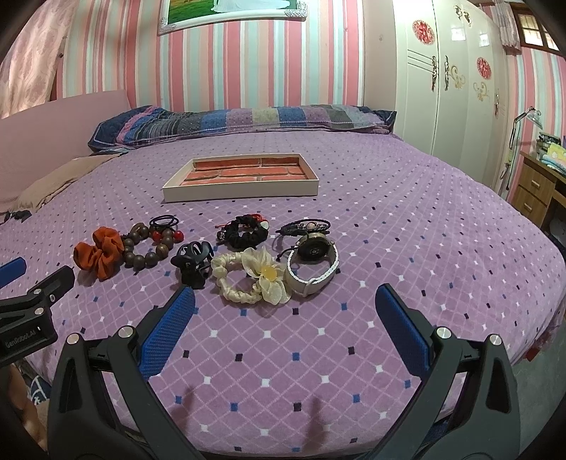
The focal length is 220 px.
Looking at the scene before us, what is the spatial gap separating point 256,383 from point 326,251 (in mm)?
178

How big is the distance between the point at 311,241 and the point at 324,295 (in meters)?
0.07

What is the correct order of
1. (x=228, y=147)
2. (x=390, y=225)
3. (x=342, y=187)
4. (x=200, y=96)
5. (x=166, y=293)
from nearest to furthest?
(x=166, y=293)
(x=390, y=225)
(x=342, y=187)
(x=228, y=147)
(x=200, y=96)

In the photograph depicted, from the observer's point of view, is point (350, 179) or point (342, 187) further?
point (350, 179)

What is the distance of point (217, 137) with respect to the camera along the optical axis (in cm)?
113.8

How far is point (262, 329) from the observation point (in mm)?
197

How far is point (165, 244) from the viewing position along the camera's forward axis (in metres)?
0.28

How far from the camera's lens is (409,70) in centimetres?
104.1

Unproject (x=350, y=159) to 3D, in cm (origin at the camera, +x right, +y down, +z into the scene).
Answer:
(23.2, -22.7, 70.1)

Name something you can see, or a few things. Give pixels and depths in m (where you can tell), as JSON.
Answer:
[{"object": "brown bead bracelet", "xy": [151, 255]}, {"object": "shallow tray", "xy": [241, 191], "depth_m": 0.424}, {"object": "dark bracelet", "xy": [304, 225]}, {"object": "white wardrobe", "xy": [453, 78]}, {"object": "cream flower scrunchie", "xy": [253, 280]}, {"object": "wooden desk", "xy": [538, 184]}]

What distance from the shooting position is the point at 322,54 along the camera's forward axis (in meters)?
1.47

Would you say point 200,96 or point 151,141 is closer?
point 151,141

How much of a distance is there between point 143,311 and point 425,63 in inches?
75.39

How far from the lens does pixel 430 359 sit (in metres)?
0.05

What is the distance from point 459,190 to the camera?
49.3cm

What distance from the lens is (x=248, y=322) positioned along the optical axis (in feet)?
0.67

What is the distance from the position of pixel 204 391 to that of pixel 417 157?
3.334 ft

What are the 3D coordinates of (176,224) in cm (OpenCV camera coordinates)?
(-18.1, -0.1, 34.3)
